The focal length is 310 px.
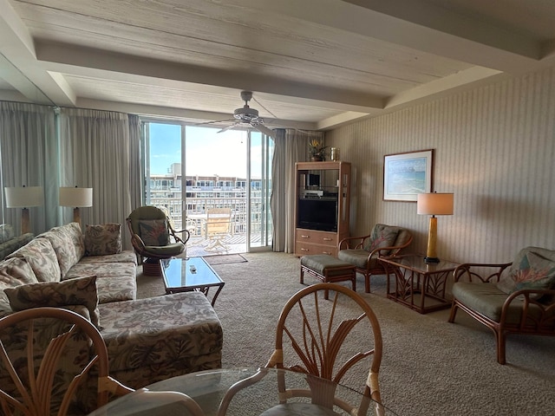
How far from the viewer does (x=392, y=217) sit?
187 inches

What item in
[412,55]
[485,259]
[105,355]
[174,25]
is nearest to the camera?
[105,355]

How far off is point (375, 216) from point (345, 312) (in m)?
2.26

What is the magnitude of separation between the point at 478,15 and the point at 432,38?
36 centimetres

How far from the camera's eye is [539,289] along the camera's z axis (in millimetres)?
2430

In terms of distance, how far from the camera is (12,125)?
3.80m

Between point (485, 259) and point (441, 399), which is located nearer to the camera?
point (441, 399)

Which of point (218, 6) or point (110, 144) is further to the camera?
point (110, 144)

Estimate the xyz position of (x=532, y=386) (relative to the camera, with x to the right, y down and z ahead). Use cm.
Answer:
(174, 121, 209)

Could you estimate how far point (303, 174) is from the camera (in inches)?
233

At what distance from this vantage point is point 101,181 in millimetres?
4879

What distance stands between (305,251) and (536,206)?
3.45 metres

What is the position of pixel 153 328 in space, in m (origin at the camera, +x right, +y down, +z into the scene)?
(-0.78, 0.76, 1.93)

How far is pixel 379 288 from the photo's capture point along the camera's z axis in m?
4.19

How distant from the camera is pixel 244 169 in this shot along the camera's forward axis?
6238 millimetres

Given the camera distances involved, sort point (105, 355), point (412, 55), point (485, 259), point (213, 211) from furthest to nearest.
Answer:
point (213, 211)
point (485, 259)
point (412, 55)
point (105, 355)

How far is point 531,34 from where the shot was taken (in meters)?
2.51

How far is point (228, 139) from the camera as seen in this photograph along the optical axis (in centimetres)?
618

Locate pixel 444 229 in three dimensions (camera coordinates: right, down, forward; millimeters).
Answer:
(2135, 272, 3928)

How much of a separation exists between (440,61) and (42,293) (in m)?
3.72

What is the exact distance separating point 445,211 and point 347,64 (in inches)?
76.7

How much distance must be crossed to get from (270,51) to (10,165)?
3213mm
